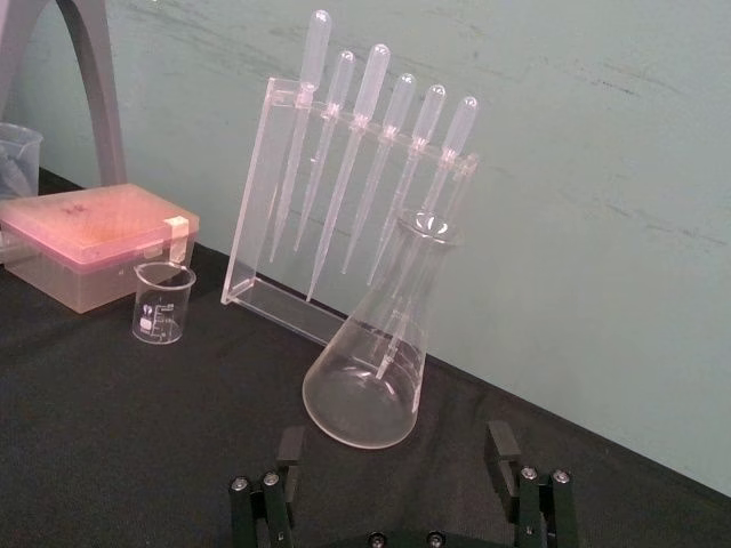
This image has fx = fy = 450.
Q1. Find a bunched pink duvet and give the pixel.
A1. not in view

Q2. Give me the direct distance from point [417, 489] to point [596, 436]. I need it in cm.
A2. 20.7cm

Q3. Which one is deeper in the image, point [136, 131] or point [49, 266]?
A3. point [136, 131]

